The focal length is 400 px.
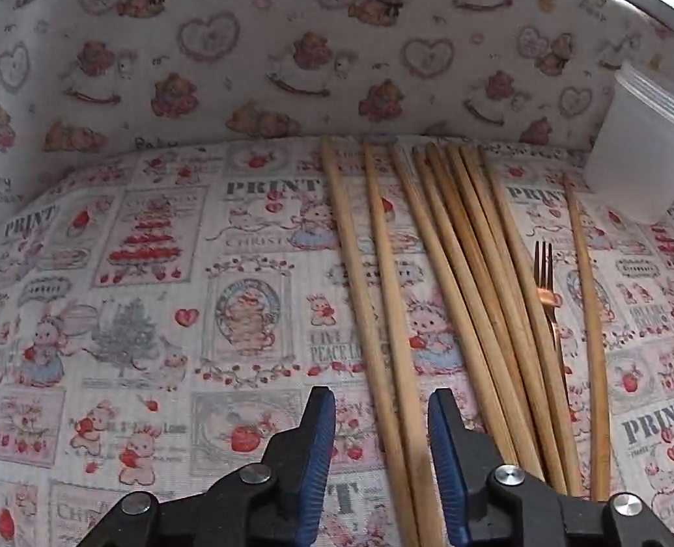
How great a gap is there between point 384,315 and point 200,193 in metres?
0.127

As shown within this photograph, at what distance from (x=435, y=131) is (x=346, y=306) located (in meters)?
0.165

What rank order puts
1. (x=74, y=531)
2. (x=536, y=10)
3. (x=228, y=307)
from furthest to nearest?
(x=536, y=10)
(x=228, y=307)
(x=74, y=531)

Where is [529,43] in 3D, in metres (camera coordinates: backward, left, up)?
(-0.214, -0.124, 0.157)

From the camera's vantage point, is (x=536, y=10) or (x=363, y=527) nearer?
(x=363, y=527)

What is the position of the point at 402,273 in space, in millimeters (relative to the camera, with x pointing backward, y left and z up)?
(-188, -31, 0)

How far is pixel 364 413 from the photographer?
0.141 metres

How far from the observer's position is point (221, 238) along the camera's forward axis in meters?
0.195

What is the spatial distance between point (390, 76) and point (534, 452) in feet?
0.736

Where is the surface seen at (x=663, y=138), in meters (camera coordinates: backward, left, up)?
(-0.185, -0.209, 0.094)

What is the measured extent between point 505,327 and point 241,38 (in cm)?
20.8

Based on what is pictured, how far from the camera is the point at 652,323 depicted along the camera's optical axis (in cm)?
17.8

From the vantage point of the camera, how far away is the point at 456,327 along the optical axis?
0.547 ft

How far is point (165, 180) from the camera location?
0.223 metres

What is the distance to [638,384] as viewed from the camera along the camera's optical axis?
0.495 ft

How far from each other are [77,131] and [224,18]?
0.395ft

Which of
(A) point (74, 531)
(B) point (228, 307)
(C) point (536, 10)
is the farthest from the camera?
(C) point (536, 10)

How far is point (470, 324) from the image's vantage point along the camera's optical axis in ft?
0.540

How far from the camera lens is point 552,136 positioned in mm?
282

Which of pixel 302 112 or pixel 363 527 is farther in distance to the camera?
pixel 302 112

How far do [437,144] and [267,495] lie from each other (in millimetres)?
253

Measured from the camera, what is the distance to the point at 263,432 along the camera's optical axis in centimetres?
13.4
